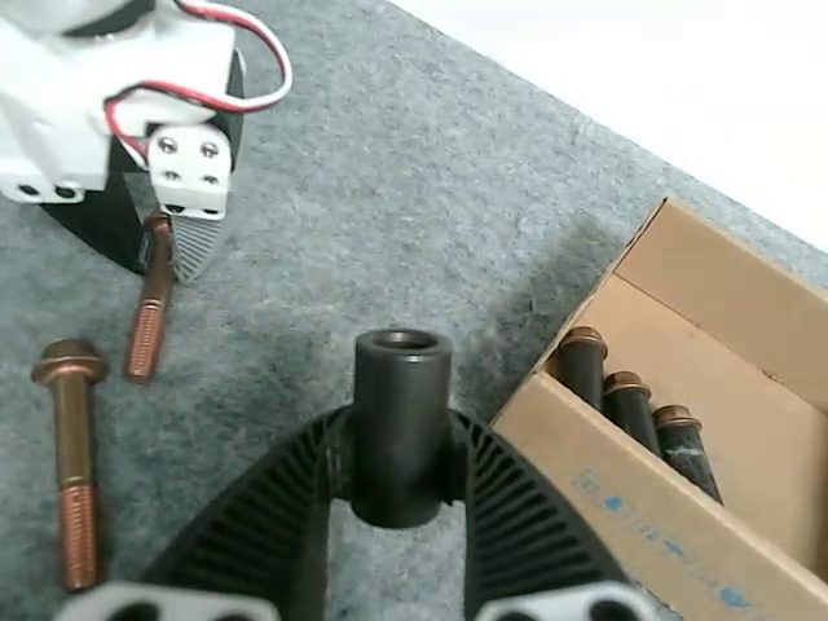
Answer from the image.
Compared to 0.009m, is the black cylindrical sleeve wider? Format: JSON

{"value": true}

depth of the black cylindrical sleeve
(Unit: metres) Format: JSON

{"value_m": 0.110}

Report the longest visible dimension of the black cylindrical sleeve. (Unit: metres) Format: JSON

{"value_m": 0.040}

